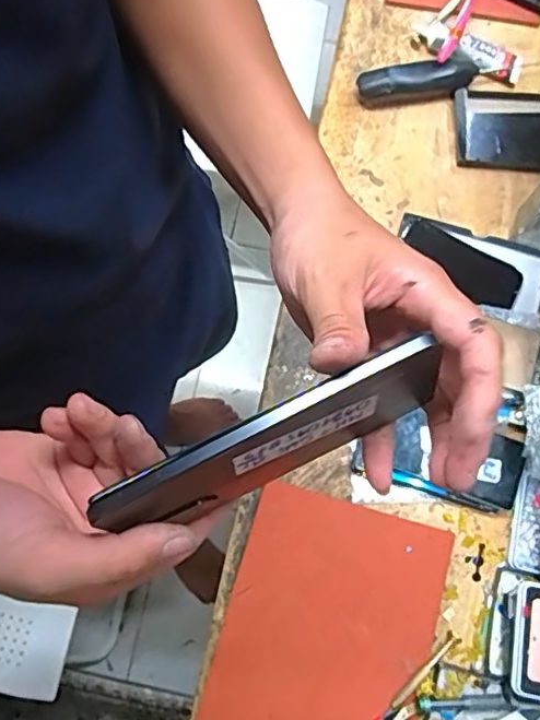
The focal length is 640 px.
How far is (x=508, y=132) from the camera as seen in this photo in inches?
30.63

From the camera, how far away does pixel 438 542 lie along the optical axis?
25.83 inches

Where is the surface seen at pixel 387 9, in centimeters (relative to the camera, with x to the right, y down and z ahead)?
(14.8, -44.1, 80.3)

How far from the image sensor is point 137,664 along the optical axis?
1.239m

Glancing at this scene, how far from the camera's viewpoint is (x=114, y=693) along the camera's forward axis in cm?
112.8

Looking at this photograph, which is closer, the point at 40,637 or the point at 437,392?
the point at 437,392

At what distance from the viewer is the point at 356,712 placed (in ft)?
2.005

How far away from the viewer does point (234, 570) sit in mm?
648

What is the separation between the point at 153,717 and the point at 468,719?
704 mm

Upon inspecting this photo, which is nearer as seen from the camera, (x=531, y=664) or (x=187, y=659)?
(x=531, y=664)

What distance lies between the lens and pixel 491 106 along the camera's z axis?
2.575 feet

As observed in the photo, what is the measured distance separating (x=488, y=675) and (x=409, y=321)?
0.480m

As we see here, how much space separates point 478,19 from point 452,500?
616 mm

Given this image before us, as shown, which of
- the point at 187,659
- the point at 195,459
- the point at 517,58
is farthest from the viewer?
the point at 187,659

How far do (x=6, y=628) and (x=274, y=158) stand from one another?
2.711 feet

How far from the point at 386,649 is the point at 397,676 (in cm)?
2.6

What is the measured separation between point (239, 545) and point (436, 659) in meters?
0.221

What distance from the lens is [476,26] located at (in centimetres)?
84.0

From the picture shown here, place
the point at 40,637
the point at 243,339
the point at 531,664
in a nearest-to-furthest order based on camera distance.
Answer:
1. the point at 531,664
2. the point at 40,637
3. the point at 243,339

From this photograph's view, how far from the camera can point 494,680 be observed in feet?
2.030

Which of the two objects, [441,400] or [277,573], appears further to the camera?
[277,573]

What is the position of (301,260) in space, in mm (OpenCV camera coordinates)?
(14, -46, 292)

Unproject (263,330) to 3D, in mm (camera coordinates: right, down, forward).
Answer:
(-13, -65, 1398)
